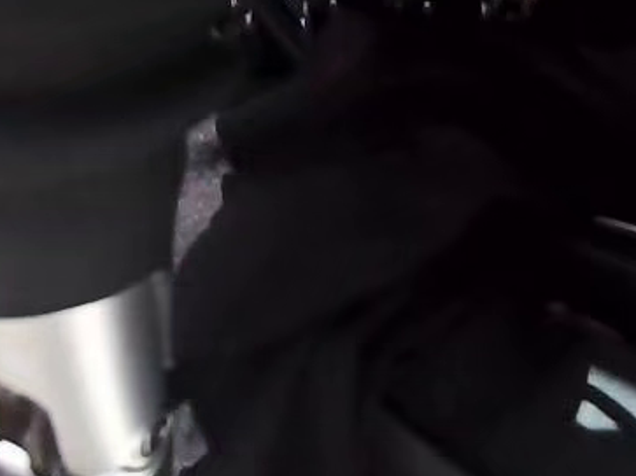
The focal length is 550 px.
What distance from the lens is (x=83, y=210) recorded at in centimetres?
6.3

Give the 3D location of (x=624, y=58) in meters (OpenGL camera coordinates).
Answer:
(0.085, 0.050, -0.150)

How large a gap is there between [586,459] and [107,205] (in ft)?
0.425

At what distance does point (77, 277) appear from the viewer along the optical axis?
0.221 ft

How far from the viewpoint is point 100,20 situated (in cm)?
5.2

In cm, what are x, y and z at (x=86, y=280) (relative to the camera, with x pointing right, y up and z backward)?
(-2.8, -0.5, -6.9)

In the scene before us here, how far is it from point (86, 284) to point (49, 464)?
3.3 cm

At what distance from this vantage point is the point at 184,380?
119 mm

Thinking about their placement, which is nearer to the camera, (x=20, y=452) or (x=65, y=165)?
(x=65, y=165)

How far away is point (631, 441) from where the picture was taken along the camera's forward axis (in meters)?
0.137

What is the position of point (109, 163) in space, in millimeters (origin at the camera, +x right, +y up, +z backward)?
(-22, 8, -60)

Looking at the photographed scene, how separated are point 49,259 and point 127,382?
2.2 centimetres

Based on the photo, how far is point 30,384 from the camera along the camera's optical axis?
0.074m

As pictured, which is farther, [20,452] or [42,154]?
[20,452]

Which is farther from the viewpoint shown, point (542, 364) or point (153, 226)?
point (542, 364)

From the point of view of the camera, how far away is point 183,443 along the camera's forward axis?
0.376 feet

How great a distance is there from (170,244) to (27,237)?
0.017 metres

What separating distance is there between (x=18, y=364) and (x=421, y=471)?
0.089m

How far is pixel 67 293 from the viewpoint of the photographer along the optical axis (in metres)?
0.068

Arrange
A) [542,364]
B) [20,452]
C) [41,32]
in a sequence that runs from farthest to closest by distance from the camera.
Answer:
[542,364], [20,452], [41,32]

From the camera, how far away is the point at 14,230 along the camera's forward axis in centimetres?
6.2

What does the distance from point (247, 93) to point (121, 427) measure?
7.9 cm

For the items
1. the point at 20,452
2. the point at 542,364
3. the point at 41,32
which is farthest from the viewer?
the point at 542,364
